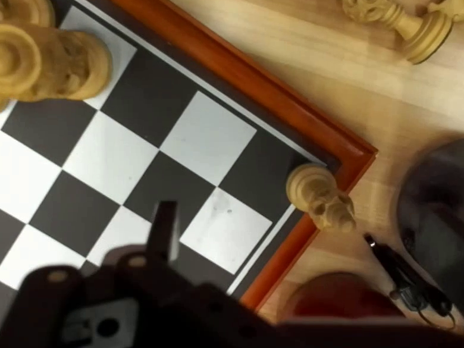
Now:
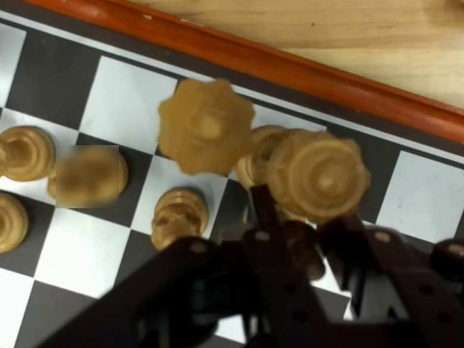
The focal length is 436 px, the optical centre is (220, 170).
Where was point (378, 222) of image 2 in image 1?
[161, 148]
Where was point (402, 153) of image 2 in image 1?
[198, 93]
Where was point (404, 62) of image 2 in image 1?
[236, 12]
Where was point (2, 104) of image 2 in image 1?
out of view
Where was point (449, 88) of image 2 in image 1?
[270, 49]
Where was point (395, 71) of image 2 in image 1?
[226, 18]
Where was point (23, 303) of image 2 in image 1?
out of view
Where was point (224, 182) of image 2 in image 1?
hidden
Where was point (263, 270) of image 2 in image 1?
on the gripper
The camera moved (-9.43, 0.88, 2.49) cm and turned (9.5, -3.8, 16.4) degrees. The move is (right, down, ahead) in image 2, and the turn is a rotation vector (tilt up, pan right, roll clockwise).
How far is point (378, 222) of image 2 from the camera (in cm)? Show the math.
In image 1: (161, 148)
Lens distortion: small
With the camera's turn undone = (161, 148) rotated by (-9.5, 3.8, -16.4) degrees = (196, 233)
Disparity in x = 196 - 378 = -182 px
Pixels from centre = 196 - 220 = -24 px
Depth = (focal length * move right - pixels from centre * move ahead) / disparity = (436 * (-9.43) - (-24) * 2.49) / (-182) = (-4111.48 - (-59.76)) / (-182) = -4051.72 / (-182) = 22.3 cm
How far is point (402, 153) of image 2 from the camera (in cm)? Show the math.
In image 1: (198, 93)
Lens distortion: small
With the camera's turn undone = (198, 93) rotated by (-9.5, 3.8, -16.4) degrees = (216, 170)
Disparity in x = 216 - 402 = -186 px
Pixels from centre = 216 - 220 = -4 px
Depth = (focal length * move right - pixels from centre * move ahead) / disparity = (436 * (-9.43) - (-4) * 2.49) / (-186) = (-4111.48 - (-9.96)) / (-186) = -4101.52 / (-186) = 22.1 cm
